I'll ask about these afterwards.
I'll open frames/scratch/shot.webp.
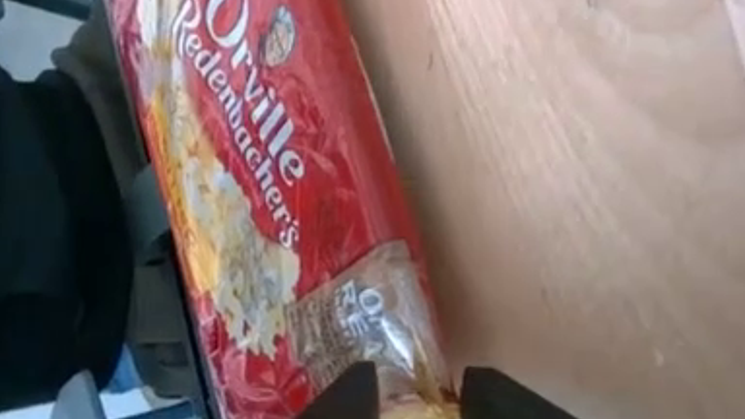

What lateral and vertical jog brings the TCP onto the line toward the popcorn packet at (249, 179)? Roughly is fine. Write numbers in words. Thirty-five millimetres to the left and twenty-seven millimetres up
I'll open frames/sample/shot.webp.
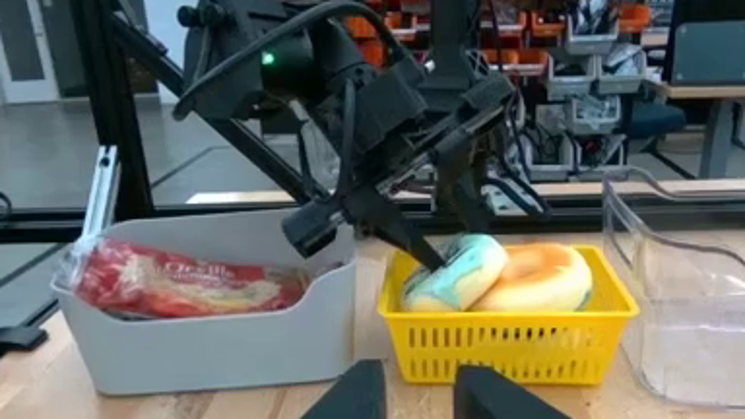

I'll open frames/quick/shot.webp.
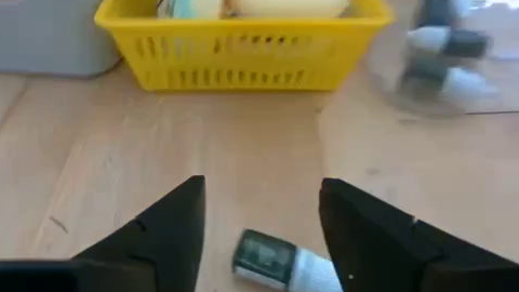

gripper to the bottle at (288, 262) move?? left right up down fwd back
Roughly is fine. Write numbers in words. Thirteen millimetres to the right, forty millimetres down and thirteen millimetres forward
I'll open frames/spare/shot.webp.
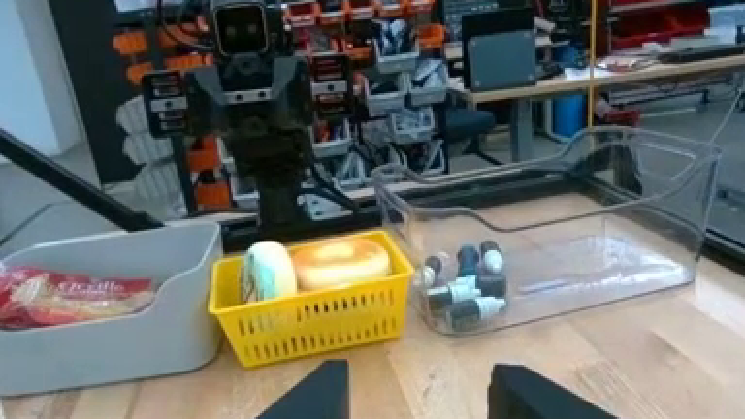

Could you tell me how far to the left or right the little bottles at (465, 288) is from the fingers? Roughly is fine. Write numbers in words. Seventy-one millimetres to the right
